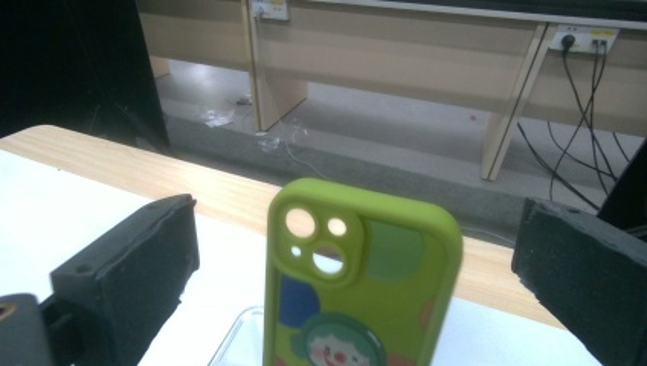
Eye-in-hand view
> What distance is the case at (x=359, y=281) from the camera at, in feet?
0.4
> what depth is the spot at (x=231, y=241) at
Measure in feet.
1.0
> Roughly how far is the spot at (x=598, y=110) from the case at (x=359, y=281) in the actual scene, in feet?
5.0
